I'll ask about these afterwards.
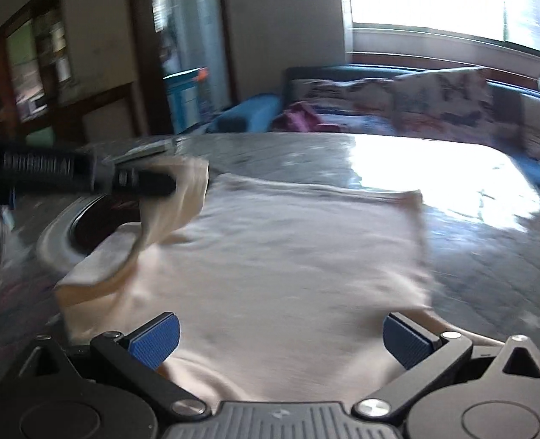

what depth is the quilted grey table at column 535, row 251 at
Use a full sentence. Seen from the camera, the quilted grey table at column 535, row 251 lies at a depth of 25.3 centimetres.
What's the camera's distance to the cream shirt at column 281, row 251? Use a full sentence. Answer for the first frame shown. The depth of the cream shirt at column 281, row 251 is 29.5 centimetres.
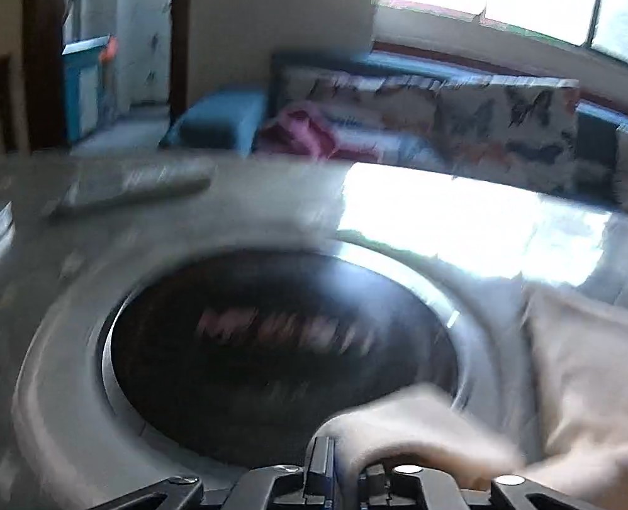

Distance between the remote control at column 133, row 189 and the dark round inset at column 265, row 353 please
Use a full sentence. Measured in 3D, the distance from the remote control at column 133, row 189 to the dark round inset at column 265, row 353 is 26.6 centimetres.
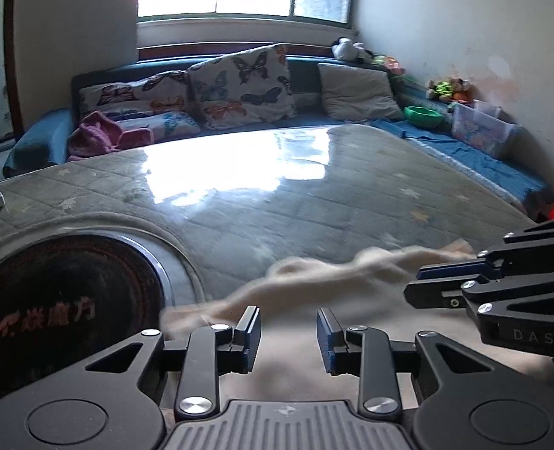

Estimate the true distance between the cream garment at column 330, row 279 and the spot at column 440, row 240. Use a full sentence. Going straight from the cream garment at column 330, row 279 to the spot at column 440, row 240 covers 16.2 centimetres.
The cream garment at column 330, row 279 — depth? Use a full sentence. From the viewpoint of this photo, the cream garment at column 330, row 279 is 22.1 centimetres away.
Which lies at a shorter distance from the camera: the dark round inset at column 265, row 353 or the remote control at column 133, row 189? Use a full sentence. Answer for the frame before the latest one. Weighing the dark round inset at column 265, row 353 against the remote control at column 133, row 189 for camera distance, the nearer is the dark round inset.
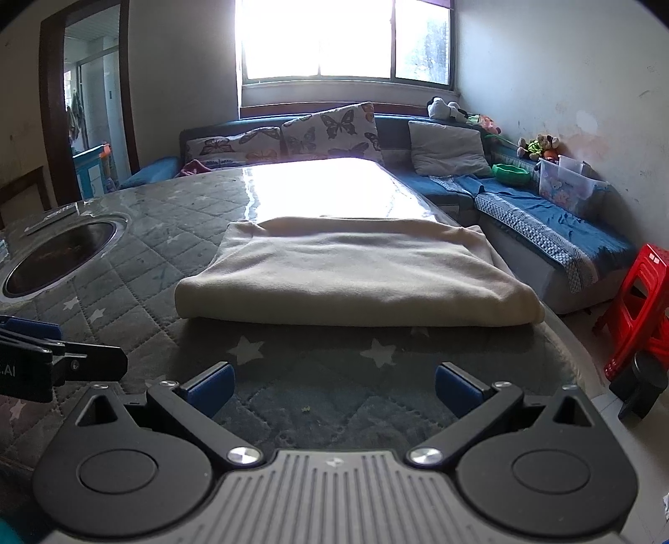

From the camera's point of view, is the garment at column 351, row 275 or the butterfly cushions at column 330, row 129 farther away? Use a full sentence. Depth comparison of the butterfly cushions at column 330, row 129 and the garment at column 351, row 275: the farther is the butterfly cushions.
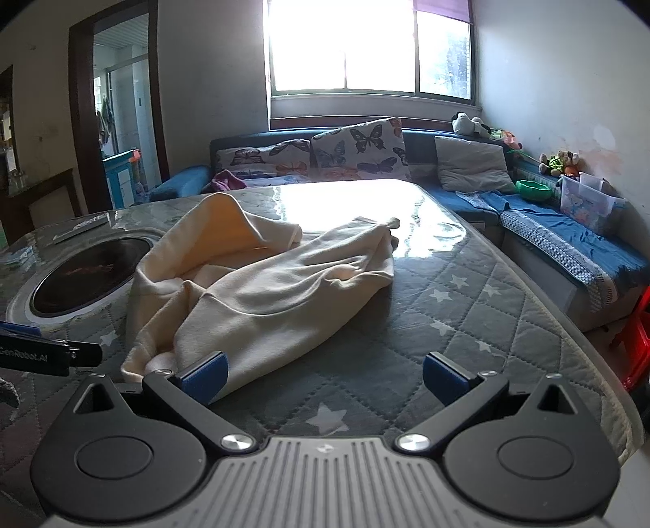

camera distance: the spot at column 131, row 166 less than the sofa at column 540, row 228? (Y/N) N.
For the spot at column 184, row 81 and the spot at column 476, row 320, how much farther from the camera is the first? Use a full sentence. Behind the spot at column 476, row 320, at a greater camera distance, sits the spot at column 184, row 81, by 131.6 centimetres.
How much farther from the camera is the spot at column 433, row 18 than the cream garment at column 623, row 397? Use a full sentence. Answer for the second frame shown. The spot at column 433, row 18 is farther from the camera than the cream garment at column 623, row 397 by 200.2 centimetres.
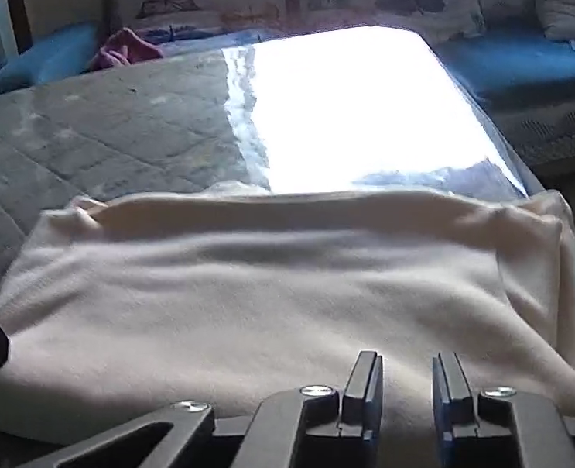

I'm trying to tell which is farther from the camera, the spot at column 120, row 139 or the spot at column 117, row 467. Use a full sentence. Checking the spot at column 120, row 139 against the spot at column 117, row 467, the farther from the camera turns out to be the spot at column 120, row 139.
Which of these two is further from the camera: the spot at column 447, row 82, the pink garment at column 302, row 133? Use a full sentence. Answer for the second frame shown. From the camera's viewpoint, the farther of the spot at column 447, row 82 and the pink garment at column 302, row 133 is the spot at column 447, row 82.
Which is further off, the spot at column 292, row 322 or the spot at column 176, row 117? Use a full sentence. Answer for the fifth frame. Of the spot at column 292, row 322 and the spot at column 176, row 117, the more distant from the viewpoint is the spot at column 176, row 117.
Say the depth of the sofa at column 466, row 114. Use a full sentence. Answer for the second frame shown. Along the camera's viewing axis, the sofa at column 466, row 114 is 169.4 centimetres out.
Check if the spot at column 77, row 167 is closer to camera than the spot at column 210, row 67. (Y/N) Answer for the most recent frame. Y.
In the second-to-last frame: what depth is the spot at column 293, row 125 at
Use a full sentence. From the lens, the spot at column 293, row 125 is about 200.0 centimetres away.
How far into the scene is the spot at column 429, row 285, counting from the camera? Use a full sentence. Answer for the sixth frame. The distance between the lens and the spot at column 429, row 285 is 21.3 centimetres.
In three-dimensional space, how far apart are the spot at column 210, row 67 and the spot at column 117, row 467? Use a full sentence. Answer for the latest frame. The distance from the spot at column 210, row 67 to the spot at column 117, row 467 is 57.0 centimetres.
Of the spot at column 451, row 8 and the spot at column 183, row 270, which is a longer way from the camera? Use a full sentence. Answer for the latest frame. Measured from the camera, the farther of the spot at column 451, row 8 and the spot at column 183, row 270 is the spot at column 451, row 8.
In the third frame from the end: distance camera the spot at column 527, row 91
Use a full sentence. Along the camera's viewing axis, the spot at column 527, row 91 is 160.6 centimetres out.
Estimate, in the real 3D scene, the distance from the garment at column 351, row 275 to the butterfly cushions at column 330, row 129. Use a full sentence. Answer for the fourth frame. The actual distance between the garment at column 351, row 275 and the butterfly cushions at column 330, row 129 is close to 178.9 centimetres.
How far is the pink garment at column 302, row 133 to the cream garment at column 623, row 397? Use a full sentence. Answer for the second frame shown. The segment joining the pink garment at column 302, row 133 and the cream garment at column 623, row 397 has a length of 131.8 centimetres.
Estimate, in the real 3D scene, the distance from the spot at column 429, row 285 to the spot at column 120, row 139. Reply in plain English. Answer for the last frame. Straight-line distance, the spot at column 429, row 285 to the spot at column 120, row 139: 33.1 centimetres.
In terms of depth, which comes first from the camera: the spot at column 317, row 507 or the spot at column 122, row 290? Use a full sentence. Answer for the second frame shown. Out of the spot at column 317, row 507 and the spot at column 122, row 290, closest to the camera is the spot at column 317, row 507.
